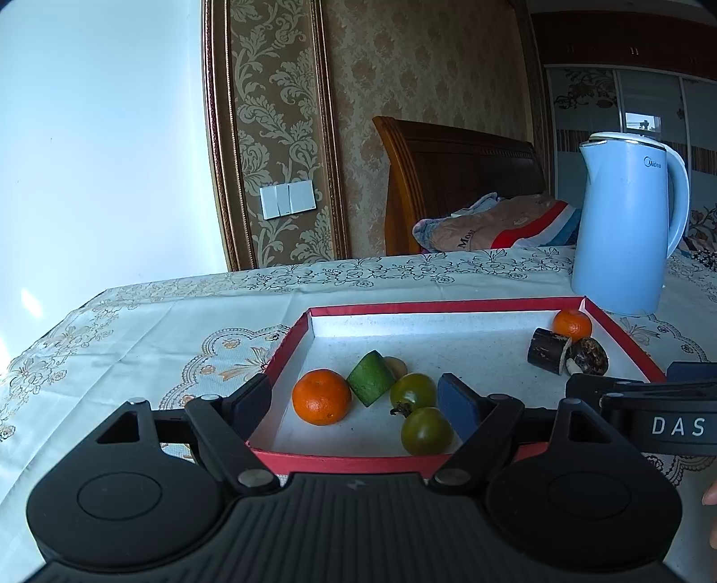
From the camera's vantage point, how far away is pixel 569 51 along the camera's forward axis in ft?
7.125

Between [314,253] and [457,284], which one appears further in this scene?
[314,253]

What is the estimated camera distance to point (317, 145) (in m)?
0.954

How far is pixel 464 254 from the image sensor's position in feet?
1.990

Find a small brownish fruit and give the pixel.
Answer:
(397, 364)

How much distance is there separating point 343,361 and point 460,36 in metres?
1.990

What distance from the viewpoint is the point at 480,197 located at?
1540 millimetres

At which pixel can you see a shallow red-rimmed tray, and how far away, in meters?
(286,340), 0.302 meters

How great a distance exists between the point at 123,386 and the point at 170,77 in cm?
77.9

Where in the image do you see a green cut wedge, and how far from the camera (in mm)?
(371,377), 237 mm

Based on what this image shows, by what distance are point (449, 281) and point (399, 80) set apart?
44.40 inches

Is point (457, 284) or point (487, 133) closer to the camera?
point (457, 284)

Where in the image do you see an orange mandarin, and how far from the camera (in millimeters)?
(321, 396), 231 millimeters

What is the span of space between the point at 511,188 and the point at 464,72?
75.7cm

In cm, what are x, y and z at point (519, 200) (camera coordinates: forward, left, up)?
(156.5, -86.9, 51.7)

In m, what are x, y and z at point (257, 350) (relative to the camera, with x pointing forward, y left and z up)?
(0.354, 0.106, -0.057)

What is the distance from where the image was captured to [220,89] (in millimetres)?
697

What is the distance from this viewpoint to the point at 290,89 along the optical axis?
838 millimetres

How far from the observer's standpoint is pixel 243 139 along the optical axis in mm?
790

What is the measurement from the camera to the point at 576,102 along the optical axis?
245.1 centimetres
